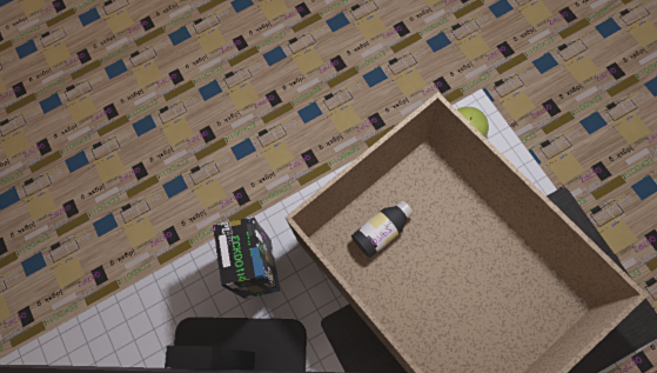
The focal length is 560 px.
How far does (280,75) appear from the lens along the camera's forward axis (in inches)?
69.60

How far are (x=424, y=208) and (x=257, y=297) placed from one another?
32.3 centimetres

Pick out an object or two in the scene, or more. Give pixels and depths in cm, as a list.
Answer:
- box (246, 258): 80.6 cm
- bottle (382, 228): 91.7 cm

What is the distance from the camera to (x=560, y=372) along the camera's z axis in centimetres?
72.5

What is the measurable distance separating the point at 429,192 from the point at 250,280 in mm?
360

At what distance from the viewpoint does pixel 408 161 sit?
1.002 meters

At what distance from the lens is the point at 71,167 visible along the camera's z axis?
1717 millimetres

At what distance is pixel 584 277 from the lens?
853 mm

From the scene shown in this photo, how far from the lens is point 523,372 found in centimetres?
87.9

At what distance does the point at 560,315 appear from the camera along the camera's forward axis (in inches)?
35.66

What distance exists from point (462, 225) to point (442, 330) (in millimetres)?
179

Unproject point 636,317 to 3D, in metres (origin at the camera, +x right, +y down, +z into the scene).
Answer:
(0.491, 0.208, 0.901)

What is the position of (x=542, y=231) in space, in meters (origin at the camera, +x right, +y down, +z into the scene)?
(0.328, 0.068, 0.867)

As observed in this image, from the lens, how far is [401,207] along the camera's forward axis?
93.6 centimetres
